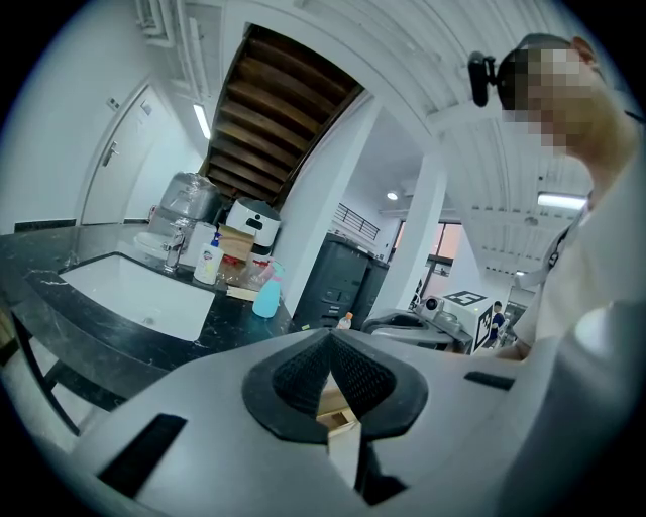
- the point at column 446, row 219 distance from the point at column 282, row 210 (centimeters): 727.1
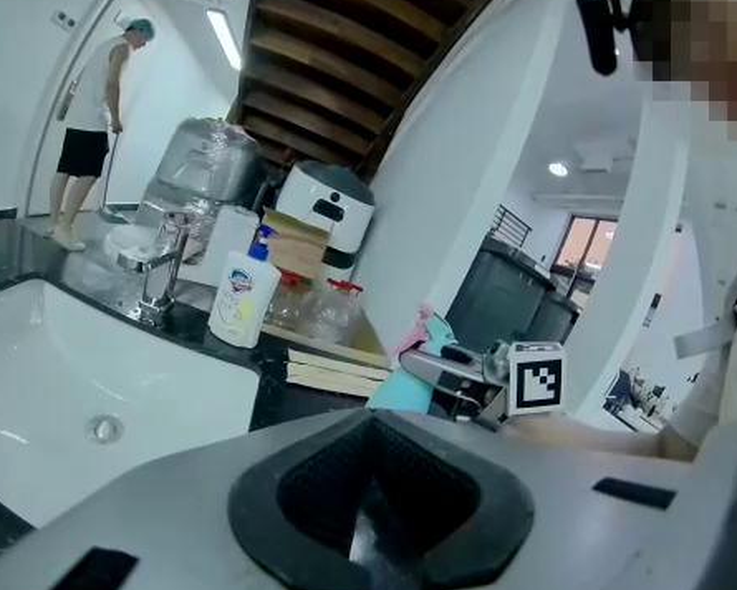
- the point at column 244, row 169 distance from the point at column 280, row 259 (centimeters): 68.0
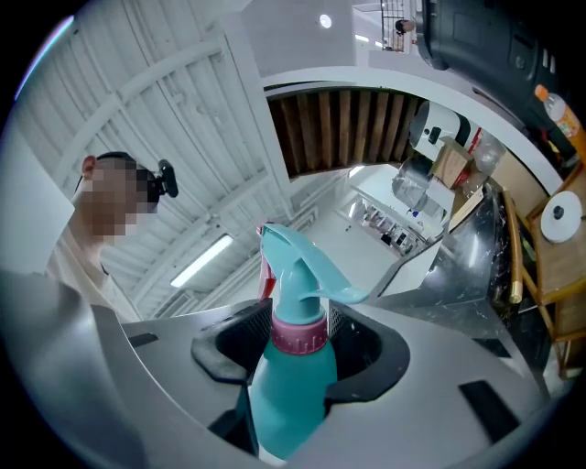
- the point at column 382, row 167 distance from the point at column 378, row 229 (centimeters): 239.9
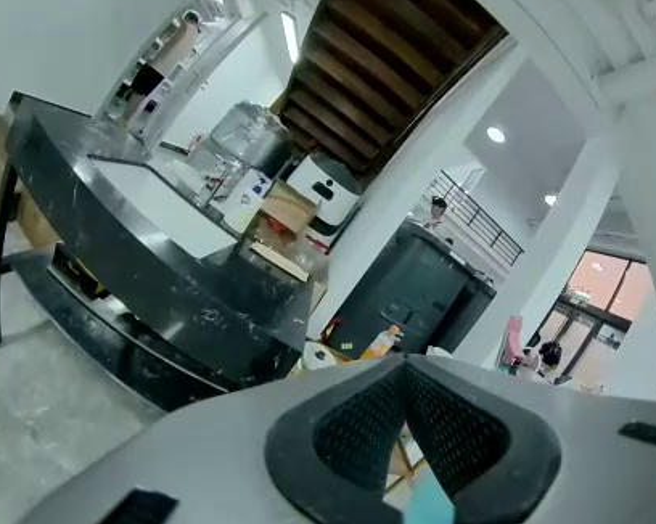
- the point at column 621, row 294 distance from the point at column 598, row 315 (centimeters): 84.9
